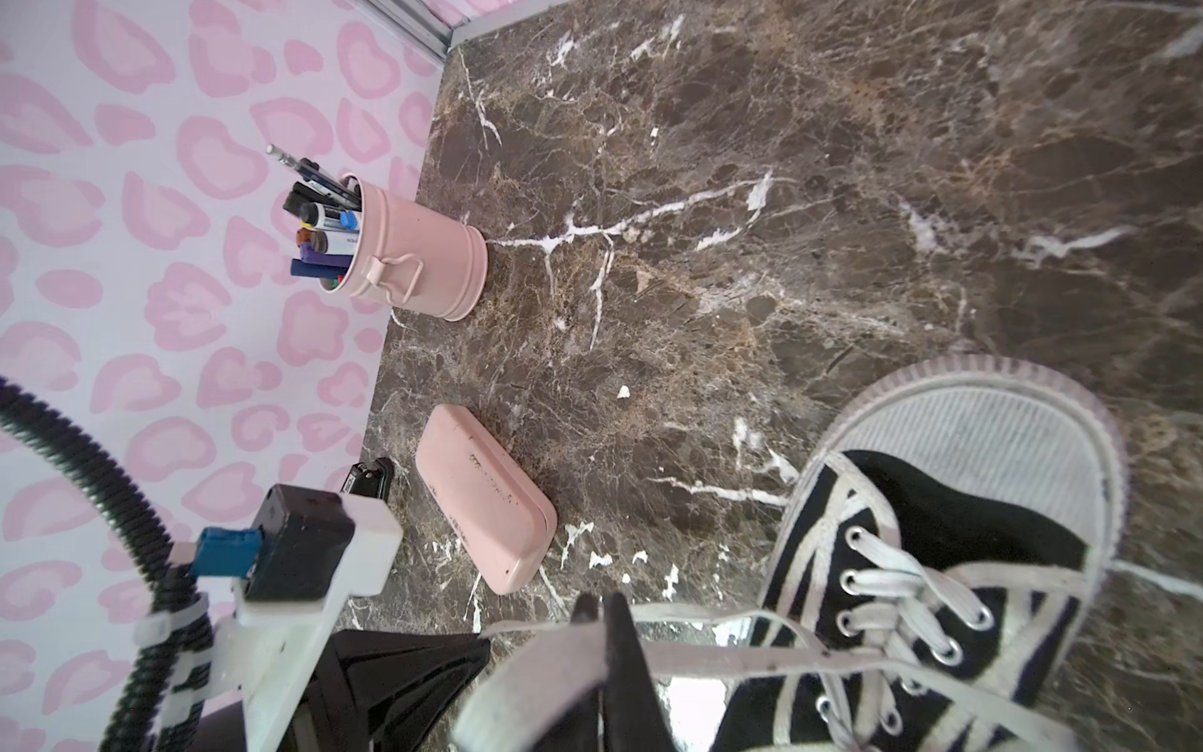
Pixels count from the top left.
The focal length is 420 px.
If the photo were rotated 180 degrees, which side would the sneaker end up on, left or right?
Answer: left
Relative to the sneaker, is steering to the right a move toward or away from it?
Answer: toward
